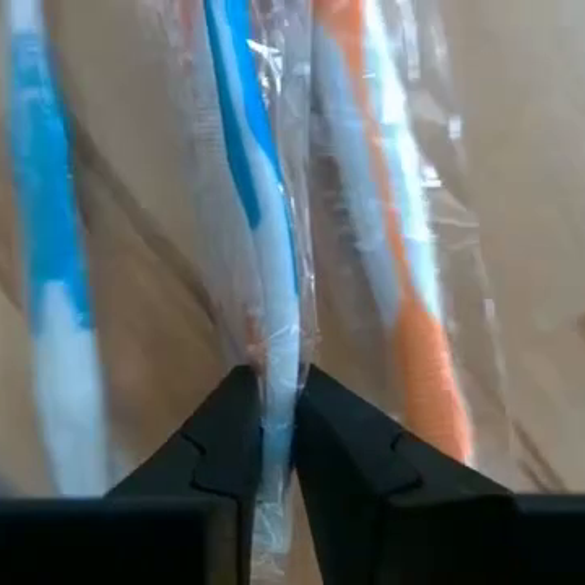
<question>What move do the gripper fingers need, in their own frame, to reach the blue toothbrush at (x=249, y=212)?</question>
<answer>Left: 0.7 cm / up: 3.5 cm / forward: 0.2 cm</answer>
